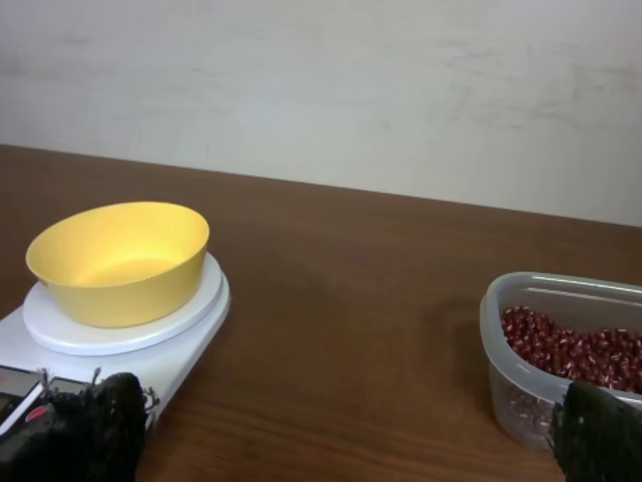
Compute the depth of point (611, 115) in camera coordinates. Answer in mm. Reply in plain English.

Relative to the camera, point (611, 115) sits at a depth of 501 millimeters.

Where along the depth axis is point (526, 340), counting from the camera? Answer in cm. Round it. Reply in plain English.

Relative to the camera, point (526, 340) sits at a depth of 28 centimeters.

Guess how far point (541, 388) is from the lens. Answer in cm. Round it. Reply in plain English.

The camera is separated from point (541, 388) by 23 centimeters.

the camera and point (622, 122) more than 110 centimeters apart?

No

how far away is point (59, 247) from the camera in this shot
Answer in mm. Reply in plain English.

The distance between the lens and point (59, 247) is 337 millimeters.

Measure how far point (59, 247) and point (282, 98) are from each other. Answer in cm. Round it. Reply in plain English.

The Euclidean distance from point (59, 247) to point (282, 98) measures 36 centimeters.

